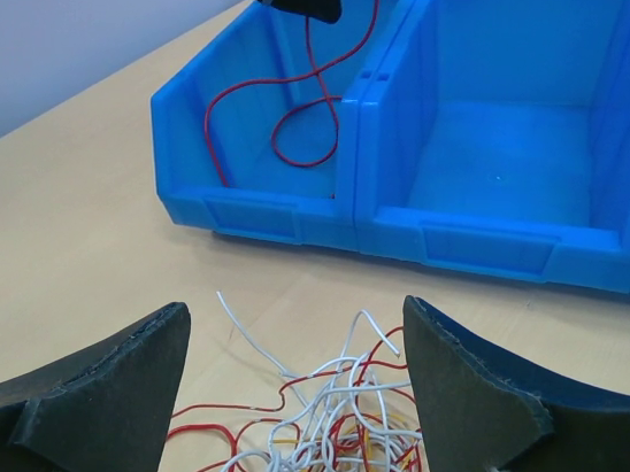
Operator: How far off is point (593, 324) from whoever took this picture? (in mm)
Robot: 257
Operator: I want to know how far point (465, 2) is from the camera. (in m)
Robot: 0.385
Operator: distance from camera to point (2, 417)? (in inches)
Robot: 2.3
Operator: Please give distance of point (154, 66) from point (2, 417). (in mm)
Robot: 683
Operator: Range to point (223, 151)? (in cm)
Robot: 37.8
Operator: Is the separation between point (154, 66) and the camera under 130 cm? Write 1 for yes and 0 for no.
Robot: 1
